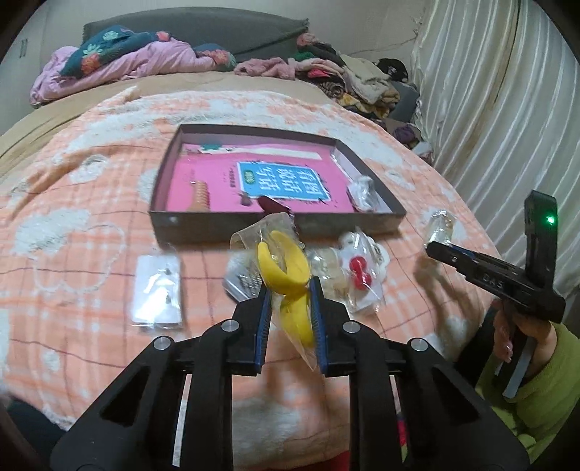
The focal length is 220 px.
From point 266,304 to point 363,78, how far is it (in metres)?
1.956

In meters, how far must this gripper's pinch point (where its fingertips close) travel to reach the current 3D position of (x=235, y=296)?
0.064

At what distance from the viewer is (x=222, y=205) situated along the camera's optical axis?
0.248 m

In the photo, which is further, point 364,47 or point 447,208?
point 364,47

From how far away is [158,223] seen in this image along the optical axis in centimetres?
17.2

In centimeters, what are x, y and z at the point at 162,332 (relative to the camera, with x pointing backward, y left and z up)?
(-14.1, 9.9, -7.9)

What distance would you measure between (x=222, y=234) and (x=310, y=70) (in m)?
1.766

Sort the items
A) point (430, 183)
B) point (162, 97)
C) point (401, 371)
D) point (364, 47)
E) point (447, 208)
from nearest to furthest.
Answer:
point (401, 371)
point (447, 208)
point (430, 183)
point (162, 97)
point (364, 47)

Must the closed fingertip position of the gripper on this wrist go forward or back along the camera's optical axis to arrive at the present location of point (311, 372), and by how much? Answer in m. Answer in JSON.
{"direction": "forward", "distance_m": 0.023}

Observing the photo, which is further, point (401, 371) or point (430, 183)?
point (430, 183)

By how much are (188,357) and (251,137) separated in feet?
1.219

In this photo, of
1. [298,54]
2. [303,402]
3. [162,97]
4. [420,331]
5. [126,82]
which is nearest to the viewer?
[303,402]

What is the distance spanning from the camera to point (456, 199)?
47.5 cm

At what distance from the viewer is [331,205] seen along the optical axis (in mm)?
303

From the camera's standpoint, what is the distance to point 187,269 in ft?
0.601

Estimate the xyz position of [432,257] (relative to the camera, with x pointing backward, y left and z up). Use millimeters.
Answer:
(-212, -159, -29)

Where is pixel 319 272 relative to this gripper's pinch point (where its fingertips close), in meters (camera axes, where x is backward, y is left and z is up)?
(-0.073, -0.028, -0.003)

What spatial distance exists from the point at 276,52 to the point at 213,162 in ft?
6.451

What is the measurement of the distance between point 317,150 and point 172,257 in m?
0.340

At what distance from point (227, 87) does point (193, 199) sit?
0.819 meters

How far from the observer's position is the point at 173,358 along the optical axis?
60 mm

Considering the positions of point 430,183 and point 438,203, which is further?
point 430,183

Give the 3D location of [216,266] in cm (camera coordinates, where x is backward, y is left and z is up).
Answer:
(-19.5, 6.7, -3.3)

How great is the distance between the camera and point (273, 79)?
1.196 meters

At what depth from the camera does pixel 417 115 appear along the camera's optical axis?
1586mm

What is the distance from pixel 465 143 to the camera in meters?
1.139

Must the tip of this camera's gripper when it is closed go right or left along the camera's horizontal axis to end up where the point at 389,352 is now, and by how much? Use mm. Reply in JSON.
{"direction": "right", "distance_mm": 36}
